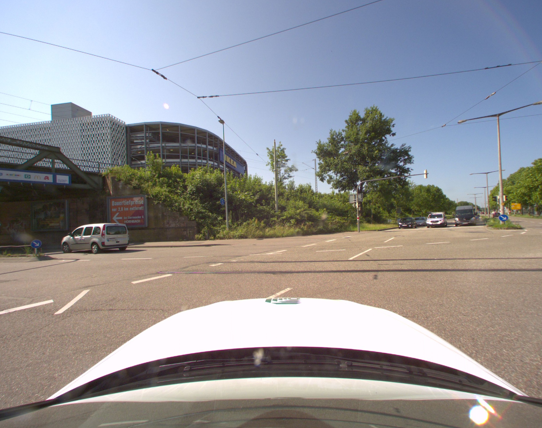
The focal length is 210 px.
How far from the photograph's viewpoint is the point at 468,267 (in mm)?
5506

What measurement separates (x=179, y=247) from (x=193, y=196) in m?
7.36

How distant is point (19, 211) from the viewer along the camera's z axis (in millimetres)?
22057

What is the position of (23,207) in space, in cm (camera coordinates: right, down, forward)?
(-2418, -62, 2199)

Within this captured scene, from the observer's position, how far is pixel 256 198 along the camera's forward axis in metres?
23.2

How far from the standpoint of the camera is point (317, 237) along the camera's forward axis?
58.0 feet

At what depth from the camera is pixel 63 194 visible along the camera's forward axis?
73.6ft

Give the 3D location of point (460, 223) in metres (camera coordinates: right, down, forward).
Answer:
(23.33, 1.11, 25.27)

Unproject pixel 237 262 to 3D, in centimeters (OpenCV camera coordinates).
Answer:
(-120, 176, 787)

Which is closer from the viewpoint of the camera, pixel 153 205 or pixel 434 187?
pixel 153 205

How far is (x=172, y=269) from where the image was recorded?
7.32 meters

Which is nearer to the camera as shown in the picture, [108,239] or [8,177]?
[108,239]

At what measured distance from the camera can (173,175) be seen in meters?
23.5

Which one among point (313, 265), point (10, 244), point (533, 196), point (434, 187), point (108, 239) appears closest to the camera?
point (313, 265)

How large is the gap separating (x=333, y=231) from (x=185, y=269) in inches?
748

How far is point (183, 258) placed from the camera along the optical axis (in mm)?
9604

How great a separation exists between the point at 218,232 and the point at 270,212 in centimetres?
652

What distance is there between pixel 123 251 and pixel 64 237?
1193 cm

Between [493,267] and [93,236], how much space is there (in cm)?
1796

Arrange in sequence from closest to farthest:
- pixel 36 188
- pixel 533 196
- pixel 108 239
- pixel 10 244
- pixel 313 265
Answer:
pixel 313 265 → pixel 108 239 → pixel 36 188 → pixel 10 244 → pixel 533 196

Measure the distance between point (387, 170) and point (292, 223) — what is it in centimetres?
2885

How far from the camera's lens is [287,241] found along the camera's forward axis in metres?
15.9

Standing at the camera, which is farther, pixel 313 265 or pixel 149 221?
pixel 149 221
